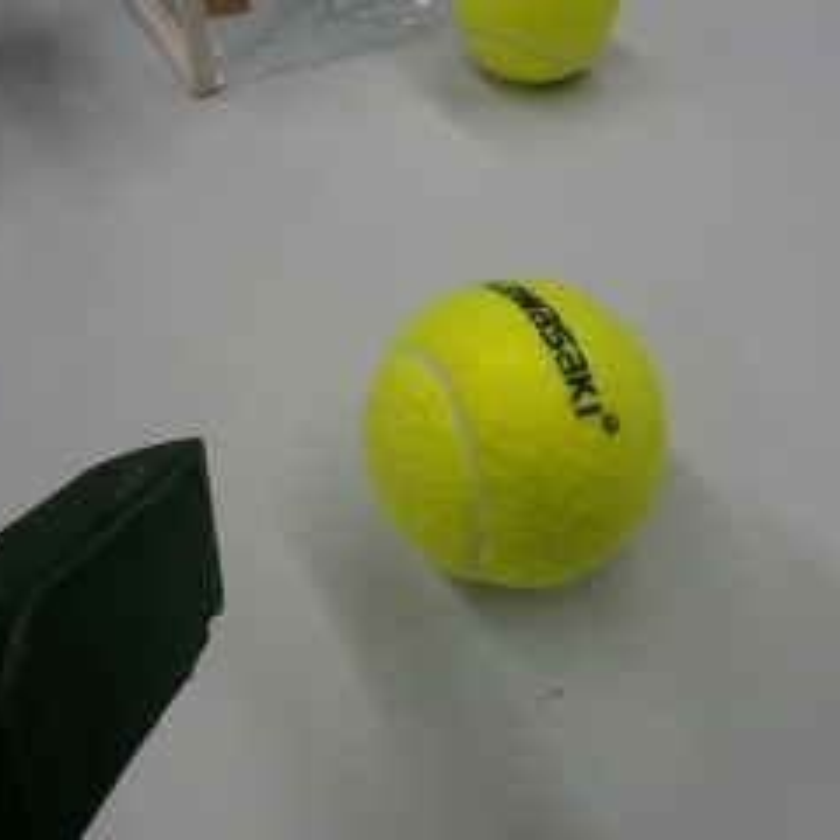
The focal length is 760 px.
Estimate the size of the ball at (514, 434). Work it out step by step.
Real size ≈ 6.2 cm
Edge pixels: (514, 281), (514, 586)
Apparent size = 586 − 281 = 305 px
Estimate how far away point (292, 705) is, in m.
0.17
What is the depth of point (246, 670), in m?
0.17
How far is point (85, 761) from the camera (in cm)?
6.3
